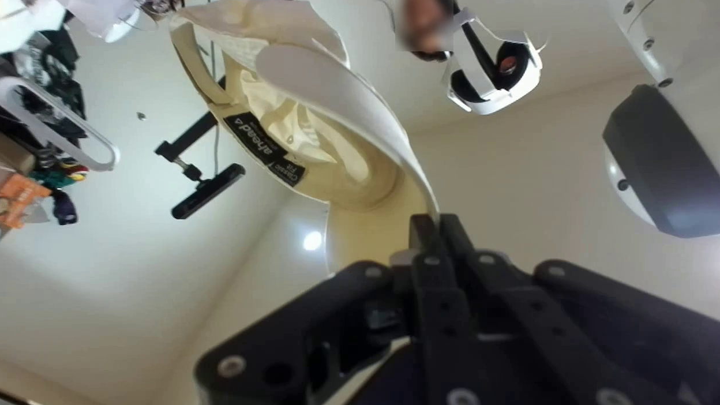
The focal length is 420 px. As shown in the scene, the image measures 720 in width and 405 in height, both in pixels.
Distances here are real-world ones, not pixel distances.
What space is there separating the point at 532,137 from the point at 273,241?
2.285m

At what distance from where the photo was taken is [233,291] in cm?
378.7

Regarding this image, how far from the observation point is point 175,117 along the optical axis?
129.48 inches

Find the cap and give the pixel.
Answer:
(334, 144)

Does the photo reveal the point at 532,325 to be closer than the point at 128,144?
Yes

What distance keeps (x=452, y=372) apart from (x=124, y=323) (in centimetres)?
390.4

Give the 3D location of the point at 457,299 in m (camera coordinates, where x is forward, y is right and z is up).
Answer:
(0.101, 0.023, -0.023)

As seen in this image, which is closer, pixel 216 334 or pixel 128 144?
pixel 128 144

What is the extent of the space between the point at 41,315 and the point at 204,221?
1.286 metres

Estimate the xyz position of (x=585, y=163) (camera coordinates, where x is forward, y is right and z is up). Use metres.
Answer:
(2.569, 1.368, 0.237)

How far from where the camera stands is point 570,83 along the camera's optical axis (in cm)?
278.8

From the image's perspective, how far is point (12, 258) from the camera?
288.7 cm

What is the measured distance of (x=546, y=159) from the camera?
2.740 metres

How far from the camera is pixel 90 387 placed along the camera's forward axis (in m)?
3.282

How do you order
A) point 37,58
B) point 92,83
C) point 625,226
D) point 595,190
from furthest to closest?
1. point 92,83
2. point 37,58
3. point 595,190
4. point 625,226

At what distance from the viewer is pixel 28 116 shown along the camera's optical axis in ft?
8.384

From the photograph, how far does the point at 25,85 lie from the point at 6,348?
1.818 metres

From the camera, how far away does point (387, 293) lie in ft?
0.393
